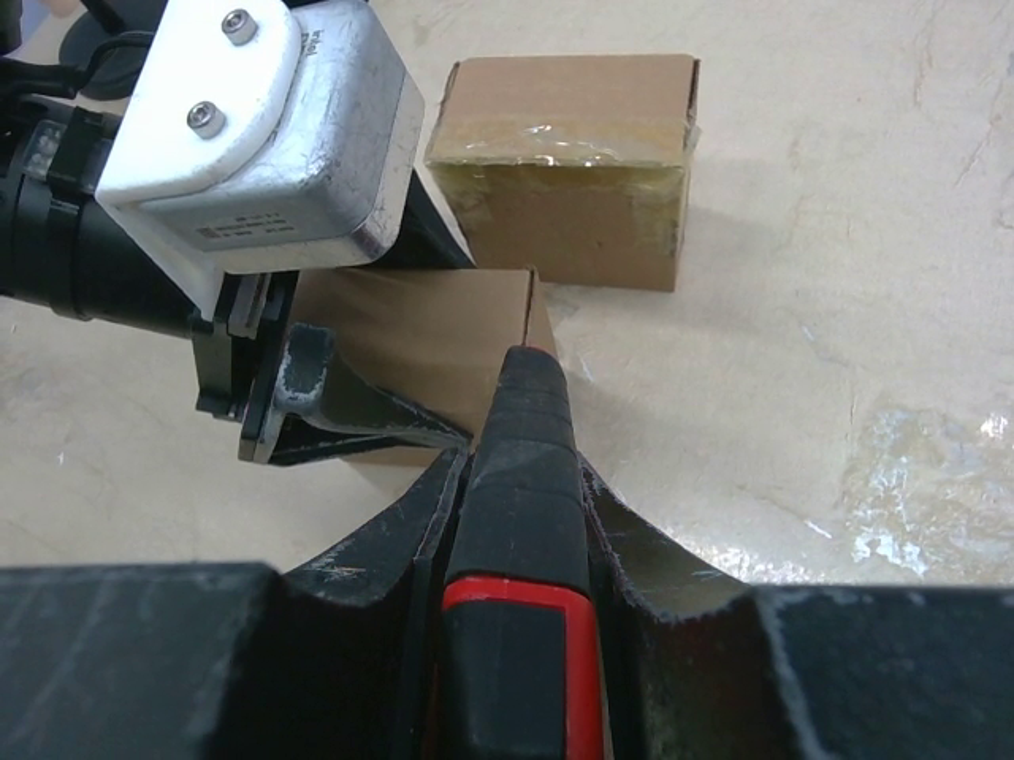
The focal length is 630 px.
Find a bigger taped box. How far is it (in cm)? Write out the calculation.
Location: (558, 157)
Edges: (426, 155), (689, 174)
Size in pixels = sqrt((689 - 426)**2 + (174 - 155)**2) = 264 px
Physical size ~ 11.2 cm
Depth = focal length * physical size / size in pixels = 630 * 11.2 / 264 = 26.7 cm
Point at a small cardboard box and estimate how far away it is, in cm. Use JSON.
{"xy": [428, 336], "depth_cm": 23.6}
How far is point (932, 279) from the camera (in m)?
0.31
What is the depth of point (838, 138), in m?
0.36
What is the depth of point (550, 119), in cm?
26.6
